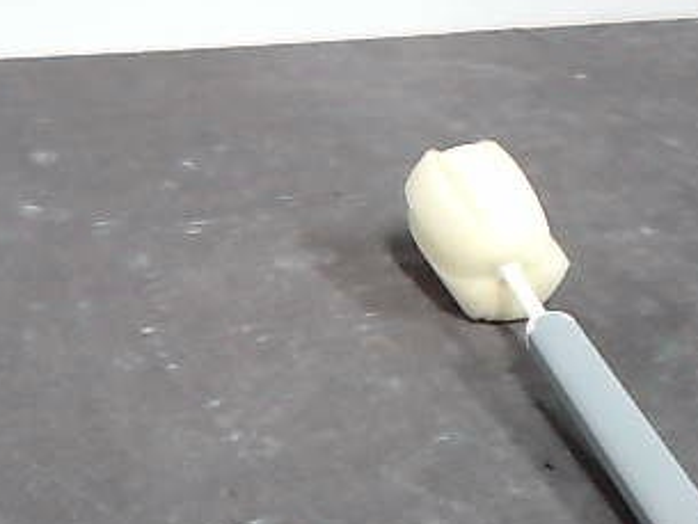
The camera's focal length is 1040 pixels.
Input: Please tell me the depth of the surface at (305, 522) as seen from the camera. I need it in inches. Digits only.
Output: 12.5
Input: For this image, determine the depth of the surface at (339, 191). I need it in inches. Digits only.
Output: 22.3
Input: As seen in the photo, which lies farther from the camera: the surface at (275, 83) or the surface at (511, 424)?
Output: surface at (275, 83)
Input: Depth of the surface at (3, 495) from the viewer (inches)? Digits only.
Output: 12.4
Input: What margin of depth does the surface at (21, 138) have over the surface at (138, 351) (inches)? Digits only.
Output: 7.7
